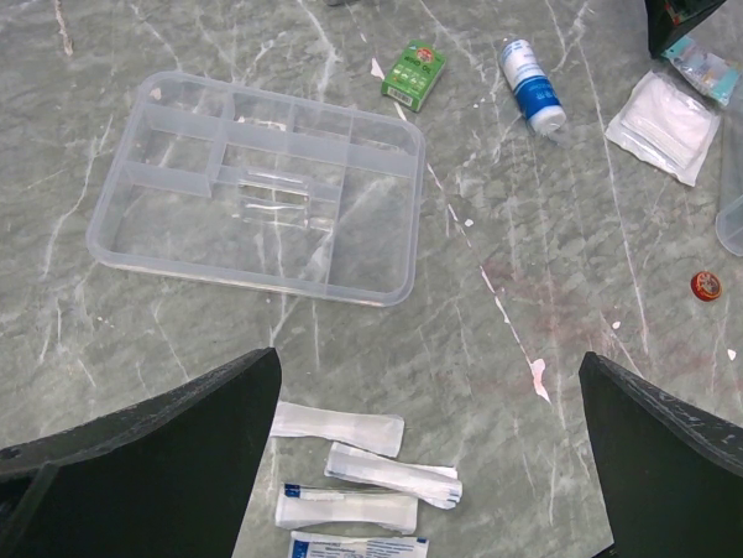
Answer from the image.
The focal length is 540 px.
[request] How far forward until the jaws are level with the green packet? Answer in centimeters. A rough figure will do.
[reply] 35 cm ahead.
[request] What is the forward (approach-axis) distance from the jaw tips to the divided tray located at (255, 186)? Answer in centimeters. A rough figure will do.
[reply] About 23 cm, forward only.
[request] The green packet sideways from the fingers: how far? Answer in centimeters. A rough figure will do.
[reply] 3 cm to the left or so.
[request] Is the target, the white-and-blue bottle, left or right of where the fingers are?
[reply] Right, as far as I can tell.
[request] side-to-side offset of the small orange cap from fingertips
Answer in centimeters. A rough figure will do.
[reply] Probably 22 cm to the right.
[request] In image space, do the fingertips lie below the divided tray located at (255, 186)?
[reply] Yes.
